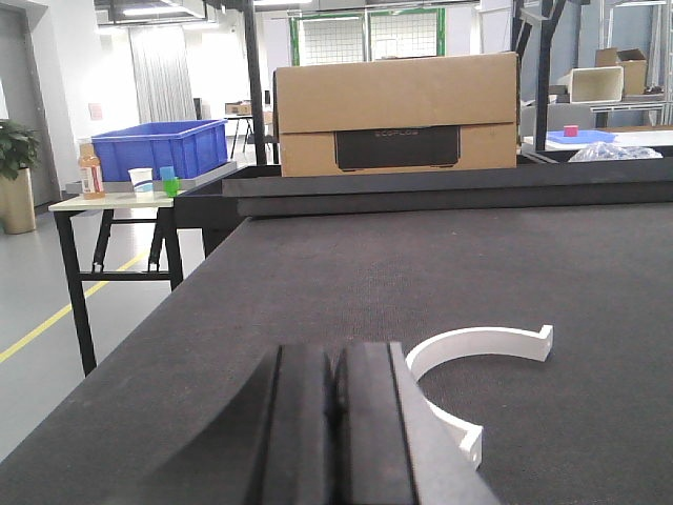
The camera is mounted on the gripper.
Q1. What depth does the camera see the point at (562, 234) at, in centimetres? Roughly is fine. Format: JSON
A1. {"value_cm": 82}

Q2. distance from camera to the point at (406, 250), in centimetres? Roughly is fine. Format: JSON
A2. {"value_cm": 78}

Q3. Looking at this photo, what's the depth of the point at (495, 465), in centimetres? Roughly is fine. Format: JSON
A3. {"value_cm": 34}

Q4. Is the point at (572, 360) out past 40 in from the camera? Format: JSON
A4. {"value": false}

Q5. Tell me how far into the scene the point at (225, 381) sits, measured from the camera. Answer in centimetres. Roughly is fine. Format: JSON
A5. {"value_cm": 46}

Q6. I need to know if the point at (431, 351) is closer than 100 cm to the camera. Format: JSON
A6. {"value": true}

